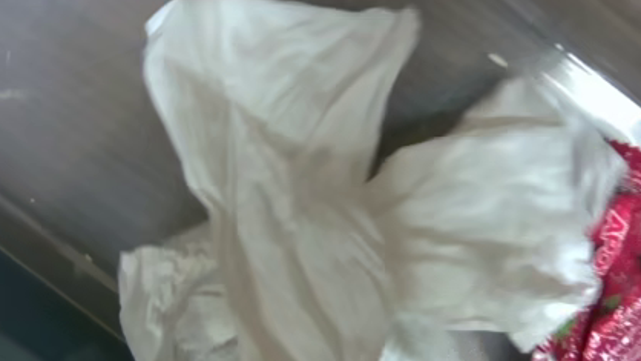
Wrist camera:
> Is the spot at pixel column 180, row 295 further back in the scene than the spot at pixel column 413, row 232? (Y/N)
Y
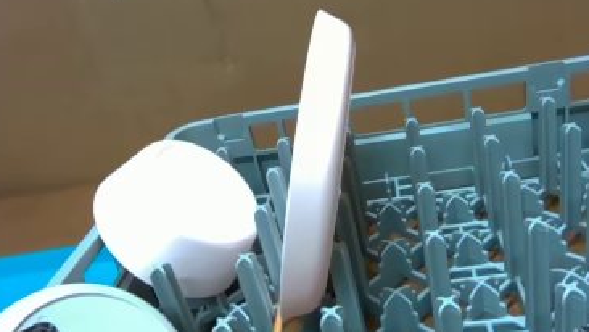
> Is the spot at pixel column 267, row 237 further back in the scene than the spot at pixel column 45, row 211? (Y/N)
N
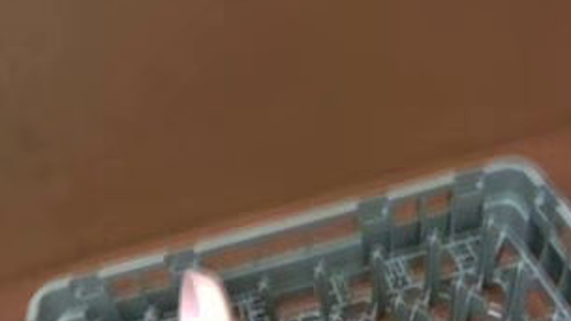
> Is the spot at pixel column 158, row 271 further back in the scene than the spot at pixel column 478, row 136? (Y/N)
N
